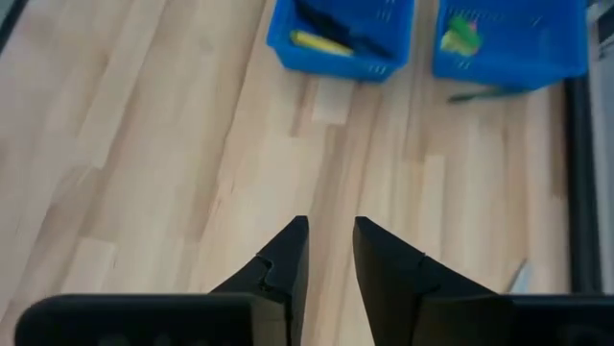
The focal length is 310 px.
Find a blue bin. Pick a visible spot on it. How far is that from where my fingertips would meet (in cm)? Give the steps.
Where the fingertips would meet: at (334, 228), depth ≈ 10.9 cm
Blue bin: at (531, 54), depth ≈ 38.3 cm
Ahead = object depth - fingertip depth = 38.3 - 10.9 = 27.4 cm
Right of the fingertips ≈ 27.4 cm
Down from the fingertips ≈ -16.8 cm
Distance = √(ahead² + right² + down²) = √(27.4² + 27.4² + (-16.8)²) = 42.2 cm
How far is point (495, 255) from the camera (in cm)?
32.6
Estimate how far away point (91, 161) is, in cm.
36.8
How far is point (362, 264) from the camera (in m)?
0.097
